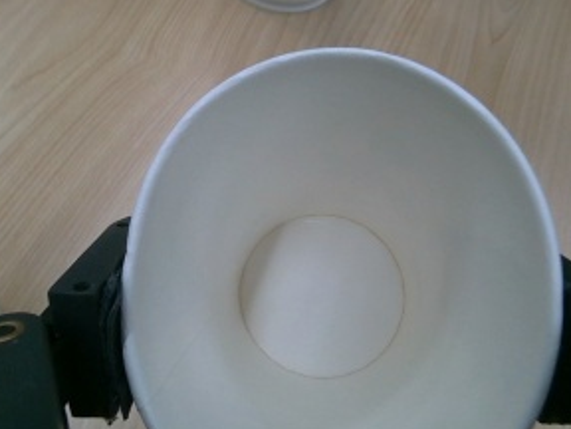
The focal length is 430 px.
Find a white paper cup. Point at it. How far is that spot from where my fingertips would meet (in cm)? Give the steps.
Where the fingertips would meet: pixel (302, 259), depth ≈ 11.2 cm
White paper cup: pixel (340, 273), depth ≈ 12.6 cm
Forward = object depth - fingertip depth = 12.6 - 11.2 = 1.4 cm
Right of the fingertips ≈ 1.2 cm
Down from the fingertips ≈ 0.5 cm
Straight-line distance = √(forward² + right² + down²) = √(1.4² + 1.2² + 0.5²) = 1.9 cm
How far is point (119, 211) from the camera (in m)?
0.198
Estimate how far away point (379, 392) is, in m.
0.095
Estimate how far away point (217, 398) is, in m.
0.084
